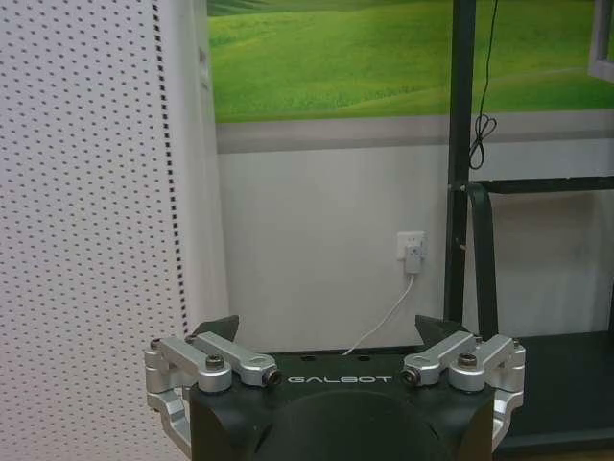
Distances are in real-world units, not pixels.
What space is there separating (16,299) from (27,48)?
15.19 inches

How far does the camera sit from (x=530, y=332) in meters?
1.238

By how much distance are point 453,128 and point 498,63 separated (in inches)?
11.23

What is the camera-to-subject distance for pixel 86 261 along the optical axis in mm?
604

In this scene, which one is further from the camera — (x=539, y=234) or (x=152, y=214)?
(x=539, y=234)

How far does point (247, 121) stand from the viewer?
3.543 ft

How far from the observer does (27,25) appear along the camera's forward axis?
1.765ft

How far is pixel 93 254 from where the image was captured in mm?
603

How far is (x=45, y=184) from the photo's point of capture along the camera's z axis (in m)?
0.579

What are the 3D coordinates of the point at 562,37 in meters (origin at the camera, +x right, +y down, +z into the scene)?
(0.723, -0.565, 1.064)

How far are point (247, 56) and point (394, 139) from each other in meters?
0.476

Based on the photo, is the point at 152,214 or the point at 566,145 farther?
the point at 566,145

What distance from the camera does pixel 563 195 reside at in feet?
3.785

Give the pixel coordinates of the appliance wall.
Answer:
[86,191]

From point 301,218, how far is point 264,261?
0.175 m

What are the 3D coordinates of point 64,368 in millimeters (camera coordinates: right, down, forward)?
(-411, 222, 636)

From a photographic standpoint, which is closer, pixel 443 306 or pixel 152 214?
pixel 152 214

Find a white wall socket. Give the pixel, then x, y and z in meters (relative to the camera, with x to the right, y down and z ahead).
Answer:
(404, 241), at (0.294, 0.014, 1.157)

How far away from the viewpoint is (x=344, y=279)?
1181 millimetres
